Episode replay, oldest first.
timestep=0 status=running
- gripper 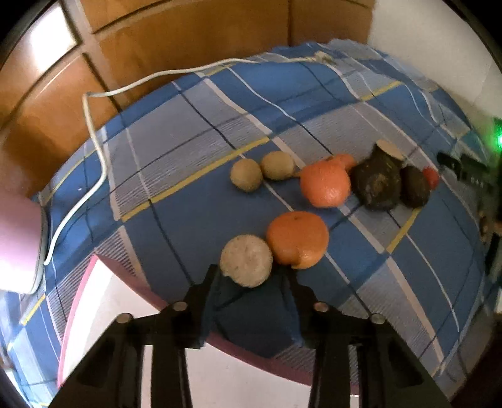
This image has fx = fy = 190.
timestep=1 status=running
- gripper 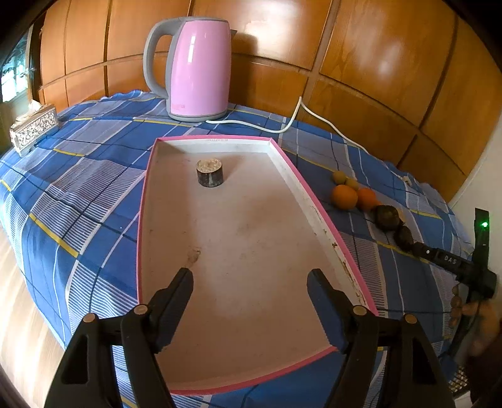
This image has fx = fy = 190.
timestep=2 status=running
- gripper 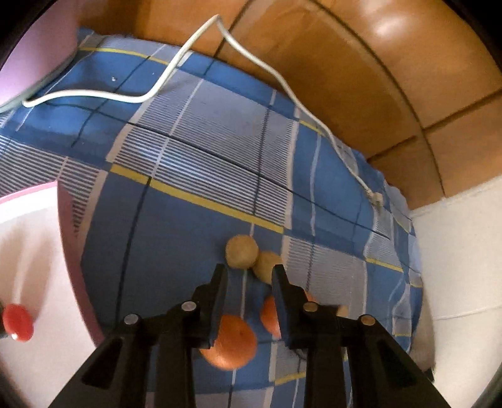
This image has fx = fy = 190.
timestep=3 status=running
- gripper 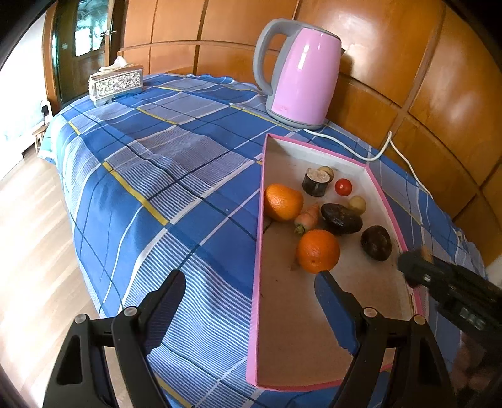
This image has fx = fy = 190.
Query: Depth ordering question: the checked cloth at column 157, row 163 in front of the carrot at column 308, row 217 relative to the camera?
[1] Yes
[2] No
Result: 2
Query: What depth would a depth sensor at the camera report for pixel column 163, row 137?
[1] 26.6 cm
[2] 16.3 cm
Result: 1
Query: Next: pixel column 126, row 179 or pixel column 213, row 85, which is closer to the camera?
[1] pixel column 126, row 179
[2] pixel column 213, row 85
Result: 1
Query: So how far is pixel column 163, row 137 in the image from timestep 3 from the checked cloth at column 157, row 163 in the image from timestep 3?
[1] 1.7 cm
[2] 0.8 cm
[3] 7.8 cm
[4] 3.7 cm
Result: 3
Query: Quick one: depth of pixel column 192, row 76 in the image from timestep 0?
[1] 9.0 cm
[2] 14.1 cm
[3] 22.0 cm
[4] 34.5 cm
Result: 3
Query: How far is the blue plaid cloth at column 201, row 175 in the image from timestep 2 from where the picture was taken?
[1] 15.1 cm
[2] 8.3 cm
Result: 1
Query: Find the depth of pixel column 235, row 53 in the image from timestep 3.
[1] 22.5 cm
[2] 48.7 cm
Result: 2
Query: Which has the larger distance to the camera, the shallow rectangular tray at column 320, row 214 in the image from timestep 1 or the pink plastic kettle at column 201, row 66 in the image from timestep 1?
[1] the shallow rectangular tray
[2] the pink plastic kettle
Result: 2
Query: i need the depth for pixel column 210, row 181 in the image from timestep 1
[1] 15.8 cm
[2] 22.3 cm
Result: 2
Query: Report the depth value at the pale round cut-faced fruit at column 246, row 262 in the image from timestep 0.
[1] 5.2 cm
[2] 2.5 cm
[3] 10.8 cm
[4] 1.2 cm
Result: 3
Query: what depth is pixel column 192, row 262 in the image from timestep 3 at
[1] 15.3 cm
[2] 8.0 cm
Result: 1
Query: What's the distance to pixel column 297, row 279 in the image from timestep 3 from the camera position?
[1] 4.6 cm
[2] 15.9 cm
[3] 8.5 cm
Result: 2
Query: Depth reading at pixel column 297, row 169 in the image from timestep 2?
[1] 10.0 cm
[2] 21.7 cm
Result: 2
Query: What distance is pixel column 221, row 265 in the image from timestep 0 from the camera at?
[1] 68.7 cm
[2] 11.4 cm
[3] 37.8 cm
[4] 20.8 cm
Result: 2
